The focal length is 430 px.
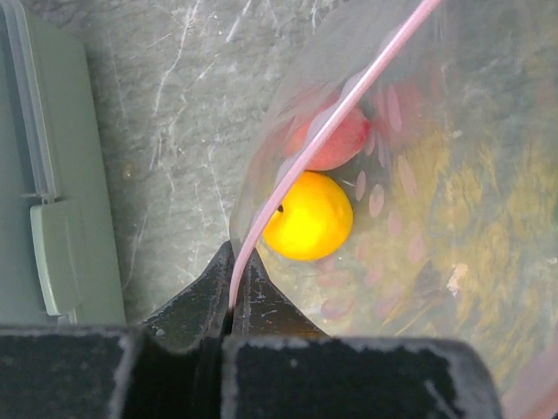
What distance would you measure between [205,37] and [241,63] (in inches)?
1.73

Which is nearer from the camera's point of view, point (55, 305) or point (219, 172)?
point (55, 305)

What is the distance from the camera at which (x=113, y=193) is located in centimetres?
45.3

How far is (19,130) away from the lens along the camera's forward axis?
0.330m

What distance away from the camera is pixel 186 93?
0.423 m

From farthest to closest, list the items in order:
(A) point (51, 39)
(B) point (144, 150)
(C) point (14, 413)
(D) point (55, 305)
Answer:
(B) point (144, 150) > (A) point (51, 39) > (D) point (55, 305) > (C) point (14, 413)

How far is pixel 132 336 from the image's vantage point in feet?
0.114

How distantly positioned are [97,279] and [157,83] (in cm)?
20.2

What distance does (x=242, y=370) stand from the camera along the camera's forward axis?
1.34 inches

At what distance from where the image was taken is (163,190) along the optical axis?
1.456 feet

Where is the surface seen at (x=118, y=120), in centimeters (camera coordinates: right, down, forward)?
(-16.8, -9.3, 43.9)

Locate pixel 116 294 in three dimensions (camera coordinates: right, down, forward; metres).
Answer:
(-0.172, 0.090, 0.448)

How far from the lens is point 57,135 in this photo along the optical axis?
359 mm

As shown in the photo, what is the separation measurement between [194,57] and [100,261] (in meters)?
0.220

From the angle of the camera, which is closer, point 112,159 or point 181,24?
point 181,24

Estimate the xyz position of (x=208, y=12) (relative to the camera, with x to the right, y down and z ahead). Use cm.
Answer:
(-6.8, -19.0, 40.7)

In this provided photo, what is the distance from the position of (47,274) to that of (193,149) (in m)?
0.181

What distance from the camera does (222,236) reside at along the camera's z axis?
442mm

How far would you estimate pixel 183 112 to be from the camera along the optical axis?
42.7cm

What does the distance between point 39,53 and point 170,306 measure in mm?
343

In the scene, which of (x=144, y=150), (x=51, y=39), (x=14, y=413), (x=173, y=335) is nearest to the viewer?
(x=14, y=413)

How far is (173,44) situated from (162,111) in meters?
0.066

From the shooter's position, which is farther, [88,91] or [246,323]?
[88,91]
